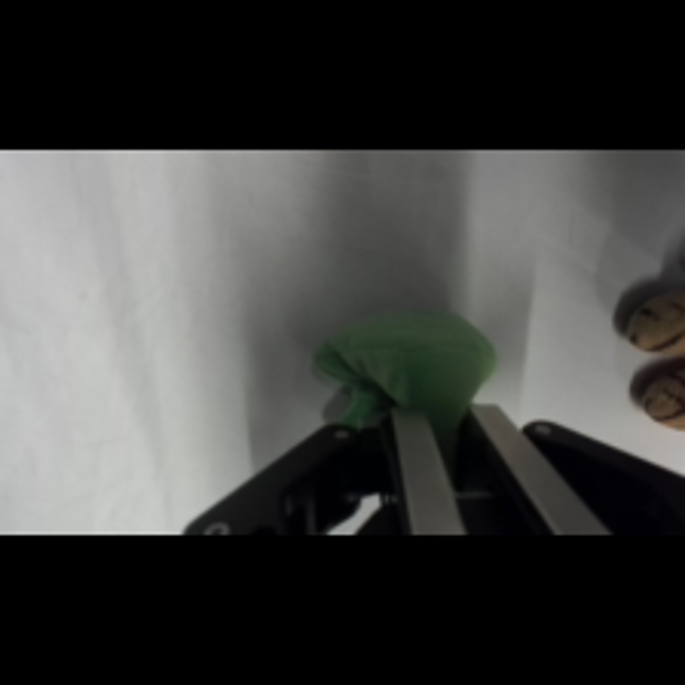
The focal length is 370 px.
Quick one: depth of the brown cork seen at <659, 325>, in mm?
That's 157 mm.
